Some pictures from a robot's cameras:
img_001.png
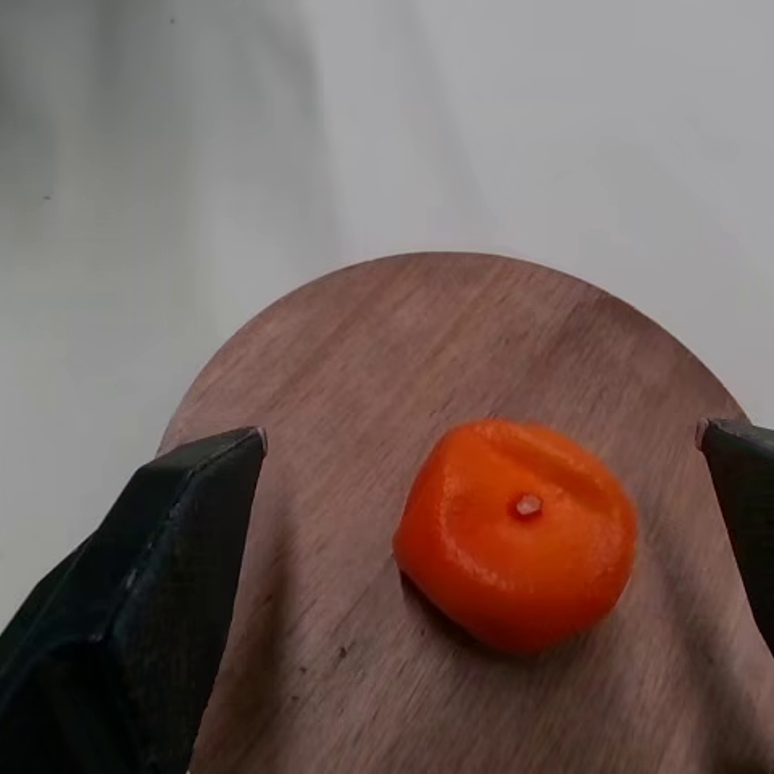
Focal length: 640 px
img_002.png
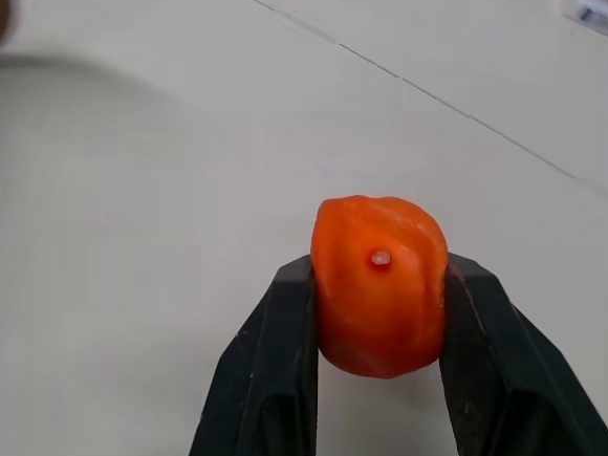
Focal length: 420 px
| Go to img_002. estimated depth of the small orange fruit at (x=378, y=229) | 8.0cm |
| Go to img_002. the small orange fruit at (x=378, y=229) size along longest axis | 3.6cm |
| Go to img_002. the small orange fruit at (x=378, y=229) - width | 2.4cm |
